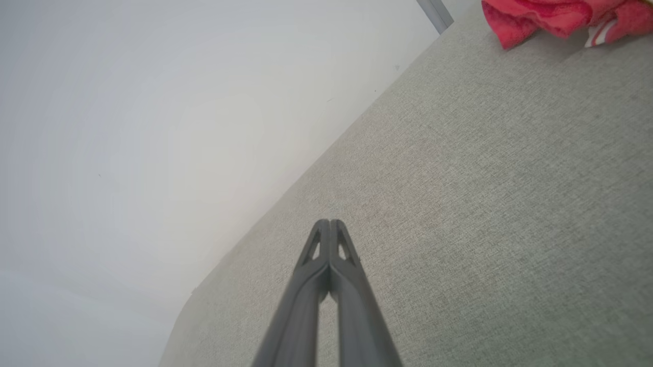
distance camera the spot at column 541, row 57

~0.193 meters

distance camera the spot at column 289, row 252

~0.324 meters

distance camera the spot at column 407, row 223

~0.205 meters

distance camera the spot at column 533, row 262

~0.132 meters

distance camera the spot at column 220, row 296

~0.450 meters

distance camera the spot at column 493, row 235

~0.153 meters

